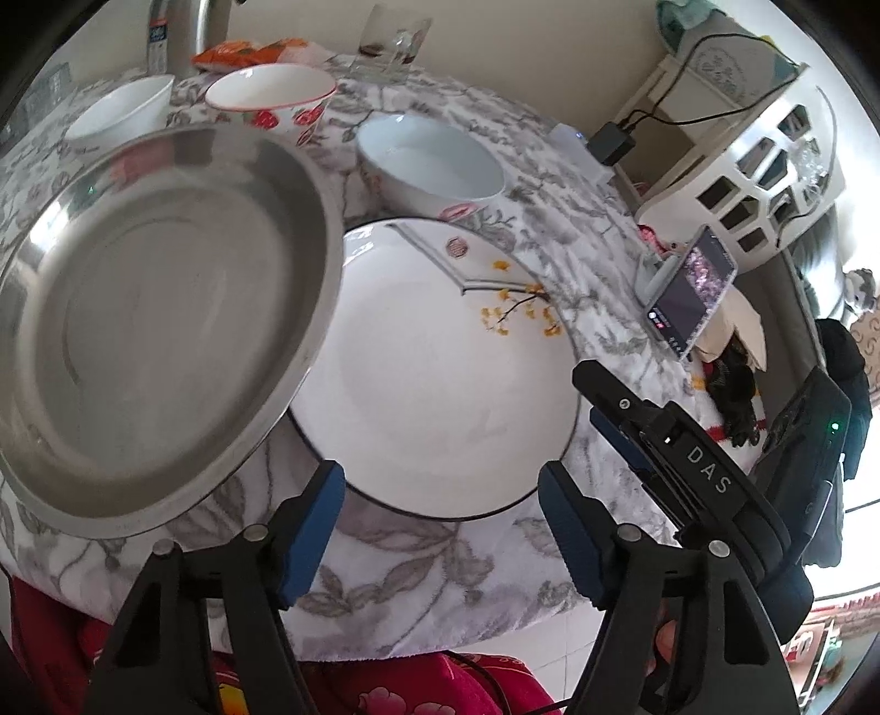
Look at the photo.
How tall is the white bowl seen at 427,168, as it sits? 0.054 meters
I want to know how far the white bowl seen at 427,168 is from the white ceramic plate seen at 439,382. 0.175 meters
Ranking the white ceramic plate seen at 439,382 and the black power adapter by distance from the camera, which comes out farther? the black power adapter
